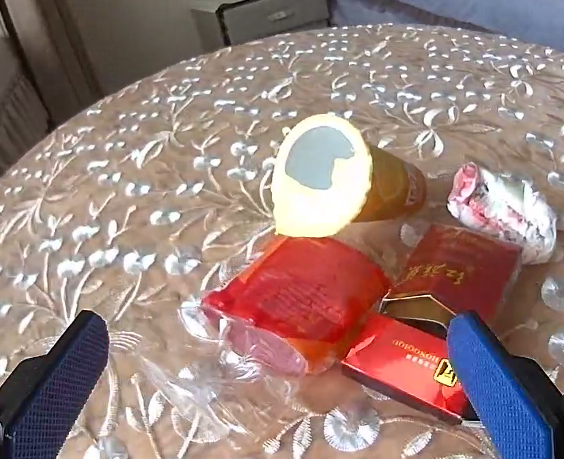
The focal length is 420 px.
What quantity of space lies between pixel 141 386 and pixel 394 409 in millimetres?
123

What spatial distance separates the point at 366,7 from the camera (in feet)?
4.436

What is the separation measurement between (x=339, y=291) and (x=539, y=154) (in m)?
0.211

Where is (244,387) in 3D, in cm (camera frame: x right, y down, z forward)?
(-1.7, 7.4, 18.8)

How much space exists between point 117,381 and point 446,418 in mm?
159

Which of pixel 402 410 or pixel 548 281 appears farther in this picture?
pixel 548 281

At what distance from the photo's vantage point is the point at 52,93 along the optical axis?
1.178 metres

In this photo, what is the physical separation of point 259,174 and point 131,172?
0.124 meters

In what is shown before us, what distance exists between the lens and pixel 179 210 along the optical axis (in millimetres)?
300

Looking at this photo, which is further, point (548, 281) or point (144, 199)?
point (144, 199)

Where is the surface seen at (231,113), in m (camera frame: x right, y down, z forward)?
(-0.050, -0.115, 0.405)

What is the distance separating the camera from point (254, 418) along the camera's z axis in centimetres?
17.5

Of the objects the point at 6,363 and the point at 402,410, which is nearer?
the point at 402,410

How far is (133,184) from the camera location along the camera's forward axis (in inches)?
13.43

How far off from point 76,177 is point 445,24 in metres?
1.115

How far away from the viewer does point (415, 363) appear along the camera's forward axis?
151mm

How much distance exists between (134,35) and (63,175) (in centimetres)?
149.5

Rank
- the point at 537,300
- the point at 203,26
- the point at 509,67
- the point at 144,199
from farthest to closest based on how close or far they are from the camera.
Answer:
the point at 203,26
the point at 509,67
the point at 144,199
the point at 537,300

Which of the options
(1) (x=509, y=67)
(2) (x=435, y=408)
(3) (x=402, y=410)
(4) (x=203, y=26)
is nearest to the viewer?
(2) (x=435, y=408)

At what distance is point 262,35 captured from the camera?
57.47 inches

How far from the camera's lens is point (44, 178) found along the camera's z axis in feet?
1.283

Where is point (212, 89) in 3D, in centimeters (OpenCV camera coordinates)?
(-8.1, -16.4, 47.0)

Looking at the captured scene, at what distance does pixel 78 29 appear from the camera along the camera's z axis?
1.456 meters
